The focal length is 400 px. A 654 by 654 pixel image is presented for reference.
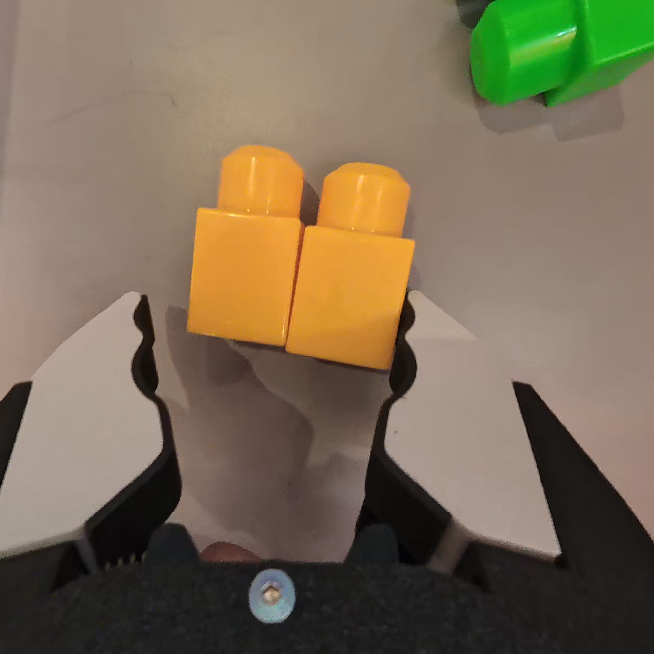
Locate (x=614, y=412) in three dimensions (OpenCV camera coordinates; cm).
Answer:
(9.8, 2.9, 15.3)

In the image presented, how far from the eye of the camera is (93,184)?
0.464 feet

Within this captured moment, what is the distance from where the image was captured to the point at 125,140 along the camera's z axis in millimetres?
139

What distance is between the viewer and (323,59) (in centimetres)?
13.4

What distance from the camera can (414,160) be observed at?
0.140 metres

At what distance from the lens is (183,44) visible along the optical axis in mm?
133

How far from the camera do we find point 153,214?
0.143 m

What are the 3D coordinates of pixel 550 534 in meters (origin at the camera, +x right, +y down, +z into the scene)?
(0.032, 0.031, 0.065)

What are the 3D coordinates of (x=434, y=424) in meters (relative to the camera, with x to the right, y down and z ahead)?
(0.020, 0.019, 0.081)

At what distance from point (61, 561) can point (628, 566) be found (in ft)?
0.262

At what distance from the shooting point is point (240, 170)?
0.369 ft

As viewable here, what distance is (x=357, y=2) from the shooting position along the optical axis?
0.431 ft

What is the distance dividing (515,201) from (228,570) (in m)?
0.139

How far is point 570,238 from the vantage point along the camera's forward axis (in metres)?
0.144
